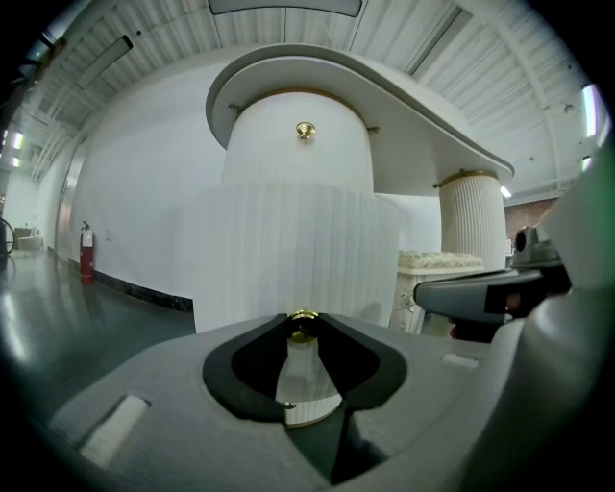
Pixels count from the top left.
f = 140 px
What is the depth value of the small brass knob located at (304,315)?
10.1 centimetres
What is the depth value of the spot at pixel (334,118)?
20.3 centimetres
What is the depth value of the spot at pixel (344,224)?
11.4 centimetres
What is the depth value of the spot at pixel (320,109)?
19.5 centimetres
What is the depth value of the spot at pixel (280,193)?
11.2 centimetres
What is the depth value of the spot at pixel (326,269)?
11.3 centimetres
